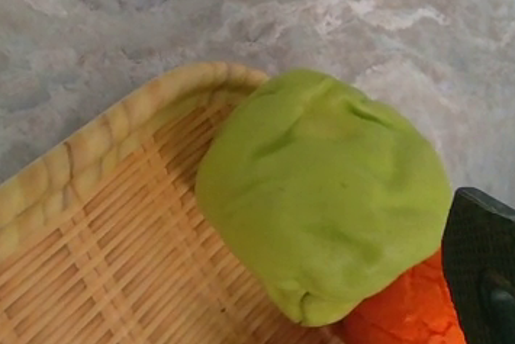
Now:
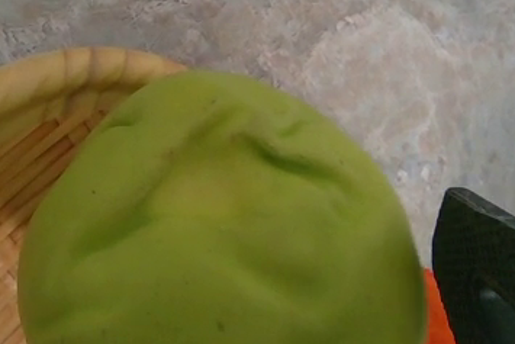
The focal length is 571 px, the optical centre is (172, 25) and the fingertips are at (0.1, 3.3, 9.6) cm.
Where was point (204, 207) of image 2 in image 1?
[326, 134]
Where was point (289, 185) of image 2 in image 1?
[371, 126]
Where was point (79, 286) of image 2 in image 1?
[260, 171]
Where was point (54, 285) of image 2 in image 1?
[243, 173]
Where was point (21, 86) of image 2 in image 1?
[190, 79]
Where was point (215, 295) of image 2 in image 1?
[339, 172]
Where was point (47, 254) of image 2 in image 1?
[234, 161]
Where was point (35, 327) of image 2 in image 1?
[232, 198]
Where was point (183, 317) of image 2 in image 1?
[323, 182]
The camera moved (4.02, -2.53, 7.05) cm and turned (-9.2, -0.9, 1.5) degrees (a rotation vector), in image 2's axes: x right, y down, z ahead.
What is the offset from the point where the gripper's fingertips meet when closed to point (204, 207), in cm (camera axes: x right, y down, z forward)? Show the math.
Match in image 1: (326, 134)
Lens distortion: small
Corrected for the turn = (326, 134) rotated by (9.2, 0.9, -1.5) degrees = (335, 37)
Shift in y = 37 - 207 = -170 px
Pixels from centre = 37 - 25 = 12 px
Depth = (focal length * move down - pixels from centre * move ahead) / shift = (571 * (-2.53) - 12 * 7.05) / (-170) = (-1444.63 - 84.6) / (-170) = -1529.23 / (-170) = 9.0 cm
Right of the camera = (x - centre x) * depth / focal length = (204 - 172) * 9.0 / 571 = 0.5 cm
Down from the camera = (y - centre y) * depth / focal length = (207 - 25) * 9.0 / 571 = 2.9 cm
From the fingertips = (right, down, depth) - fingertips = (0.5, 2.9, 9.0) - (0.1, 3.3, 9.6) = (0.4, -0.4, -0.6) cm
Is that point where the fingertips would close? yes
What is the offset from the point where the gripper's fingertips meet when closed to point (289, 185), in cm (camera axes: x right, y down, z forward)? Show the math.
Match in image 1: (371, 126)
Lens distortion: small
Corrected for the turn = (371, 126) rotated by (9.2, 0.9, -1.5) degrees = (380, 28)
Shift in y = 28 - 185 = -157 px
Pixels from centre = 28 - 25 = 3 px
Depth = (focal length * move down - pixels from centre * move ahead) / shift = (571 * (-2.53) - 3 * 7.05) / (-157) = (-1444.63 - 21.15) / (-157) = -1465.78 / (-157) = 9.3 cm
Right of the camera = (x - centre x) * depth / focal length = (289 - 172) * 9.3 / 571 = 1.9 cm
Down from the camera = (y - centre y) * depth / focal length = (185 - 25) * 9.3 / 571 = 2.6 cm
From the fingertips = (right, down, depth) - fingertips = (1.9, 2.6, 9.3) - (0.1, 3.3, 9.6) = (1.8, -0.7, -0.3) cm
Is that point where the fingertips would close? yes
